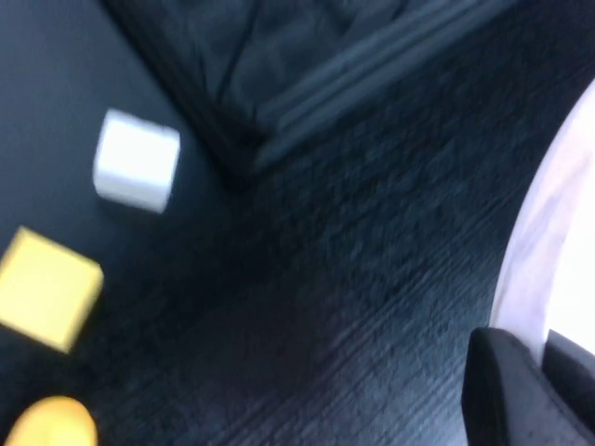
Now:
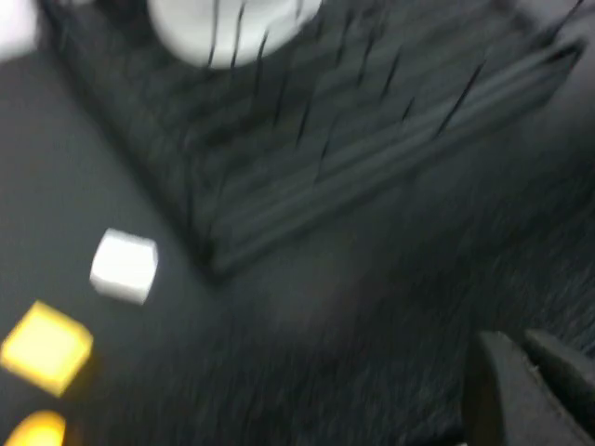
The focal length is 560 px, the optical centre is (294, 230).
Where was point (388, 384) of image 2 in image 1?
[458, 320]
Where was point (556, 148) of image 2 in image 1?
[585, 50]
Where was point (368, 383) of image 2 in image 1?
[438, 321]
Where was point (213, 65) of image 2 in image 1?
out of view
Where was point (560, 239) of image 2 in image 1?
out of view
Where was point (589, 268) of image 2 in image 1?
out of view
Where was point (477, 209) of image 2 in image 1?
[520, 118]
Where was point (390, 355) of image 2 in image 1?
[456, 287]
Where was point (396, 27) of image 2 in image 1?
out of view
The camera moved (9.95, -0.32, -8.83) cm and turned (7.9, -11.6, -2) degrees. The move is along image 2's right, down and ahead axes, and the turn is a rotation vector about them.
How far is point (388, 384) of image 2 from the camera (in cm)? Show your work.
Match in image 1: (458, 320)
Lens distortion: small
Corrected for the turn = (458, 320) rotated by (-7.9, 11.6, 2) degrees = (594, 422)
Shift in x = 594 - 388 = 206 px
Pixels from centre = 594 - 294 = 300 px
Depth = (focal length · move right - pixels from centre · move ahead) / shift = (560 · 9.95 - 300 · (-8.83)) / 206 = (5572 - (-2649)) / 206 = 8221 / 206 = 39.9 cm
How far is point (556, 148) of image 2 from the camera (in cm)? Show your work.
Match in image 1: (585, 50)
Lens distortion: small
Corrected for the turn = (585, 50) rotated by (-7.9, 11.6, 2) degrees = (740, 127)
Shift in x = 740 - 556 = 184 px
Pixels from centre = 740 - 294 = 446 px
Depth = (focal length · move right - pixels from centre · move ahead) / shift = (560 · 9.95 - 446 · (-8.83)) / 184 = (5572 - (-3938.18)) / 184 = 9510.18 / 184 = 51.7 cm
